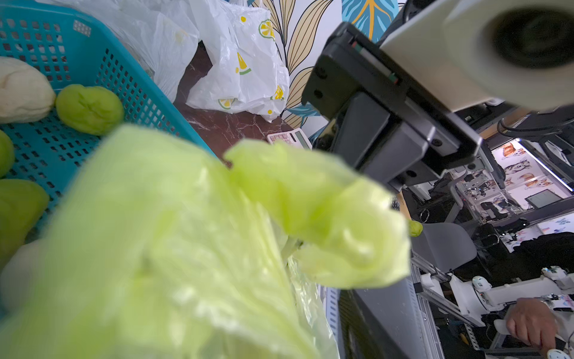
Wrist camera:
Prompt: Along the gripper's axis, how far is the teal basket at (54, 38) ahead of the jaws, in meters?
Response: Roughly 0.274 meters ahead of the tips.

Prompt: State the lateral offset of the teal basket with respect to the gripper tips. (in meters)
Response: For the teal basket: 0.326 meters to the left.

